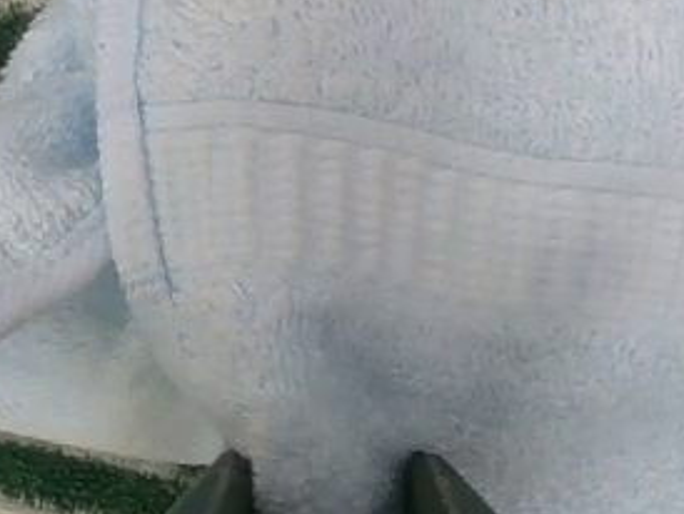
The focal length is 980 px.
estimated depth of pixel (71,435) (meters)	0.15
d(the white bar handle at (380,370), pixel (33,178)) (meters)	White bar handle not visible
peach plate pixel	No peach plate visible
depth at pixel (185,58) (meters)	0.12
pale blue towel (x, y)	(607,116)
